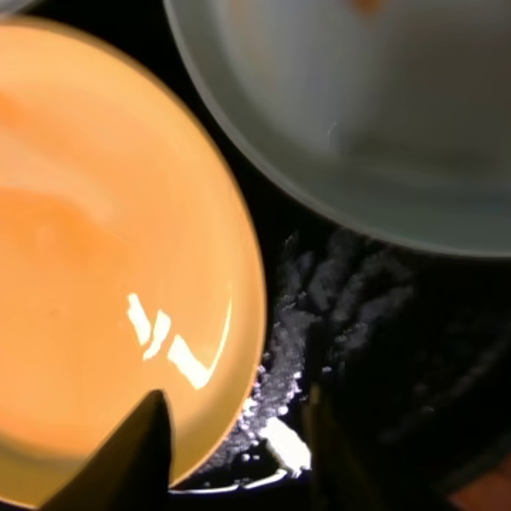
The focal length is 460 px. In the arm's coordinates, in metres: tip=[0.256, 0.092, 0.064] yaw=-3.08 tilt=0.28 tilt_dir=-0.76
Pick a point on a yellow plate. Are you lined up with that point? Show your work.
Yellow plate: at (34, 270)
Spot straight below the gripper: (266, 310)
Error right in the picture ≈ -0.093 m
Error up in the picture ≈ 0.008 m
Picture right, in the arm's axes = (cos(yaw), sin(yaw)) = (cos(-3.08), sin(-3.08)) = (-0.998, -0.062)
Picture up, in the arm's axes = (-sin(yaw), cos(yaw)) = (0.062, -0.998)
Move = error right × picture right + error up × picture up = -0.093 × (-0.998, -0.062) + 0.008 × (0.062, -0.998) = (0.093, -0.002) m
New position = tip + move = (0.256, 0.092) + (0.093, -0.002) = (0.349, 0.090) m
Length of the move = √(0.093² + (-0.002)²) = 0.093 m
Lined up (within 0.02 m)? 0.093 ≥ 0.02, so no
